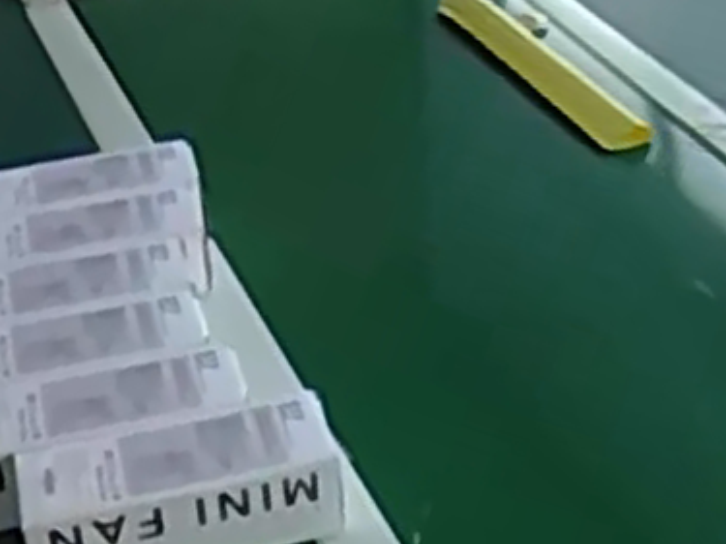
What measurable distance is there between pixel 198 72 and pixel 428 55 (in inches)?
16.26

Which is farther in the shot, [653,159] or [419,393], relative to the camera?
[419,393]

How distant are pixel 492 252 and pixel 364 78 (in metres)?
0.254

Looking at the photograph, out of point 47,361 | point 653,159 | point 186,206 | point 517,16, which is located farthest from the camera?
point 517,16

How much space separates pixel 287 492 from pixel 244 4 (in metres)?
0.971

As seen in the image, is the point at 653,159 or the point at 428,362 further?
the point at 428,362

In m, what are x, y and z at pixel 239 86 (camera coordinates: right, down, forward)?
(-0.149, -0.223, 1.737)

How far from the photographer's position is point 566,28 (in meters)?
1.365

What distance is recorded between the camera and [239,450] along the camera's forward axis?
82.3 centimetres

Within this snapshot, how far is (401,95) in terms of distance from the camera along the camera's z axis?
153.7 centimetres

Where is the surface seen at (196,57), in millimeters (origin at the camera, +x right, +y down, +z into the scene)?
(-203, -262, 1766)

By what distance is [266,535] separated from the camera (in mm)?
834

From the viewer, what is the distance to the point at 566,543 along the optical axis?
1447 mm

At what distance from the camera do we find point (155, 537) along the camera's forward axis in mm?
814

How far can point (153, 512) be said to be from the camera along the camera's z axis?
2.644ft

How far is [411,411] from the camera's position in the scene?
1.635 meters

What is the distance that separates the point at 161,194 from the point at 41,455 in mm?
275

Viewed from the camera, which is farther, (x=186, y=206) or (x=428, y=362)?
(x=428, y=362)

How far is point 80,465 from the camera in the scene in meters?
0.829

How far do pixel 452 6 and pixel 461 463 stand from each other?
0.502 m

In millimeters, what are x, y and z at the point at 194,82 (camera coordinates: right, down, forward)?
(-208, -234, 1783)

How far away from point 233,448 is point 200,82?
1.021 meters

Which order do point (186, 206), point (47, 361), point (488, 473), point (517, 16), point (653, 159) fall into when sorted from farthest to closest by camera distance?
point (488, 473) → point (517, 16) → point (653, 159) → point (186, 206) → point (47, 361)
